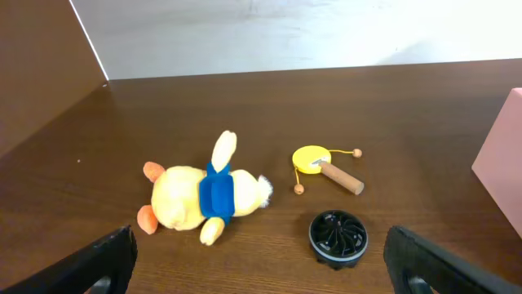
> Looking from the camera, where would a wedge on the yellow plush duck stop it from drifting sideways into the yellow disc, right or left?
right
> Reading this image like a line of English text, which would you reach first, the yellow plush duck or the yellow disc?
the yellow plush duck
